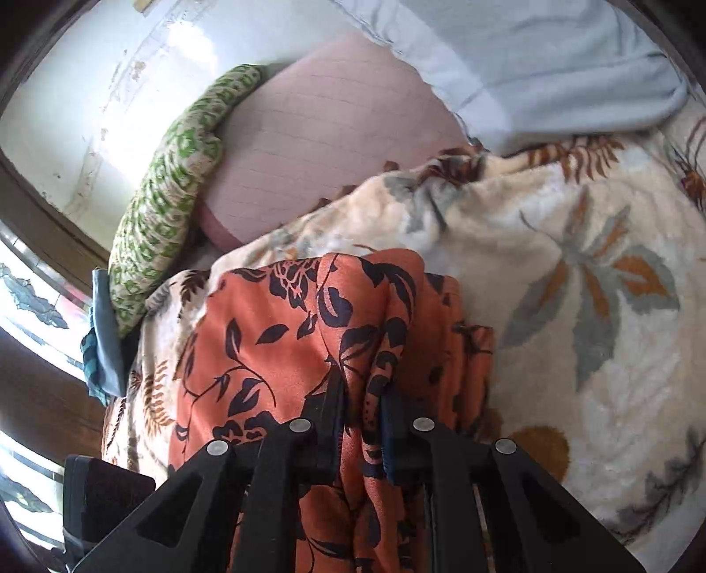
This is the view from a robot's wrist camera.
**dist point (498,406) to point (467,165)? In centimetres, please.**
Somewhere around 23.5 cm.

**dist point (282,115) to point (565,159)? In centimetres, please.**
Somewhere around 37.4 cm.

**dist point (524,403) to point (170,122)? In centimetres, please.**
Somewhere around 94.3 cm.

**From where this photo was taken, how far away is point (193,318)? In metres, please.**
Maybe 0.414 m.

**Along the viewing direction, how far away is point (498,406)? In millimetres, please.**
Its depth is about 153 mm.

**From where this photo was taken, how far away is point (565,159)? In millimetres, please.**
I'd say 175 mm.

